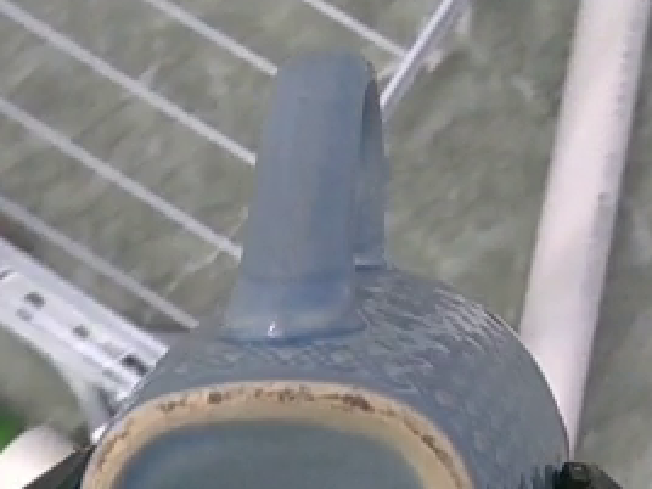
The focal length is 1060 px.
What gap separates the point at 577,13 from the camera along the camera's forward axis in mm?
404

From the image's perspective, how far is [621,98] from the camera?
0.369 m

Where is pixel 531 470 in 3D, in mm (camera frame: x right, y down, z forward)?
(25, 27, 124)

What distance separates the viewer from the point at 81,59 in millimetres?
412

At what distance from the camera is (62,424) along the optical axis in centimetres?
37.6

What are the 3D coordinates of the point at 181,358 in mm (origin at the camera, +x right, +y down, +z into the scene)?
(-16, 13, 114)

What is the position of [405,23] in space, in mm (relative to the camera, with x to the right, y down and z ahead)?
(30, -82, 407)

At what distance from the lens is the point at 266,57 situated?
0.407 m

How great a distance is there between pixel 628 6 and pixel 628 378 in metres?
0.131

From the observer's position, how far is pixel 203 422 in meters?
0.104

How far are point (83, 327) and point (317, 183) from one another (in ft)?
0.863

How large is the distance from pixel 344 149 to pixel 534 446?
4.4cm

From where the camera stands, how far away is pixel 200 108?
405 mm

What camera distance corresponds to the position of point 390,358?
112mm

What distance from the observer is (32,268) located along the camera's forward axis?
0.385 m
